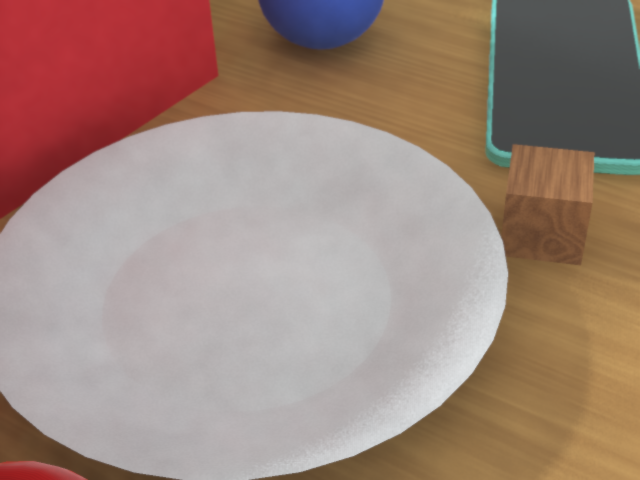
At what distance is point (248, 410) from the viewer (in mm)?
342

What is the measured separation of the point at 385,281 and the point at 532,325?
0.058 meters

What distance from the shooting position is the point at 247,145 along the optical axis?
0.435m

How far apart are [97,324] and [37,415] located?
61mm

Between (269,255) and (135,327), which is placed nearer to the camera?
(135,327)

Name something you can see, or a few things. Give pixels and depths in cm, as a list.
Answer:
- plate [245,295]: 38.4 cm

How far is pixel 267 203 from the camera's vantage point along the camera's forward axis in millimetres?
424

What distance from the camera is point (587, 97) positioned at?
467 mm

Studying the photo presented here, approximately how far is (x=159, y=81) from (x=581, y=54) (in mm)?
207

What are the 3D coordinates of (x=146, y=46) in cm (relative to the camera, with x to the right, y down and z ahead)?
(-7.9, -8.8, 45.9)

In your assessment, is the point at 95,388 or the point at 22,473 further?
the point at 95,388

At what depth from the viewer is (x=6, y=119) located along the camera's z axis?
41.1cm

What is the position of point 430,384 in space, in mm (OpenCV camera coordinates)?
(36, 47, 327)

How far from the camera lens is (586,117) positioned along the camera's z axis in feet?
1.494

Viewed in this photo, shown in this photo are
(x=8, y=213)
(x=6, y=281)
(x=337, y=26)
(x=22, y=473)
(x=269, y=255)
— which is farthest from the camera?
(x=337, y=26)

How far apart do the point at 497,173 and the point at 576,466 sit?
0.155m

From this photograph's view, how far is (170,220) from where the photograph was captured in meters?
0.417

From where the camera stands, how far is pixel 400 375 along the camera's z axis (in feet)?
1.116
